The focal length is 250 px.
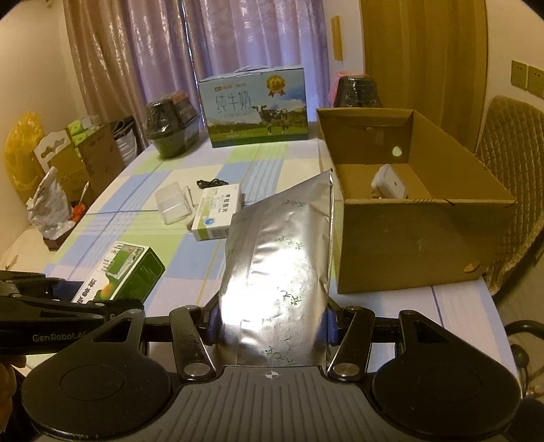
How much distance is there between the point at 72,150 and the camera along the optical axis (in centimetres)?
93.4

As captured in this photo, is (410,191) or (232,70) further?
(232,70)

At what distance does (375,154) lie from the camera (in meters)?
0.493

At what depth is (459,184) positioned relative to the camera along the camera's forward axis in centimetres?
30.1

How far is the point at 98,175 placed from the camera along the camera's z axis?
112.0 centimetres

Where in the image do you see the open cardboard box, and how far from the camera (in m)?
[425,235], 0.218 m

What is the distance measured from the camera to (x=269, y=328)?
4.14 inches

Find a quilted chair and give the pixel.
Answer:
[510, 163]

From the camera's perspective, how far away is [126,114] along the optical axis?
1.507 metres

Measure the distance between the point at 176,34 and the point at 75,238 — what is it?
1.415 meters

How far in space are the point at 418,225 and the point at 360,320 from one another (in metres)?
0.170

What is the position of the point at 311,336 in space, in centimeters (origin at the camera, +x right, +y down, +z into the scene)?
(1.7, 4.3, 10.2)

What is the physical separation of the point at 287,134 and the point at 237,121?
0.452 ft

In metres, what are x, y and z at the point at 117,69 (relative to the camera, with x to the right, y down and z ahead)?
(-1.072, -1.154, 1.248)

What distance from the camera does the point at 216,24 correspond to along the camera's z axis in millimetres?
1107

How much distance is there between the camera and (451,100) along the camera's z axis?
633mm

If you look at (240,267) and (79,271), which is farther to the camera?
(79,271)

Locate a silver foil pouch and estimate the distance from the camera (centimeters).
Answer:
[282, 252], 12.3 centimeters

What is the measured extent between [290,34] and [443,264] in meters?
1.483

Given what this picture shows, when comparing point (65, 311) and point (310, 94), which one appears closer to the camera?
point (65, 311)
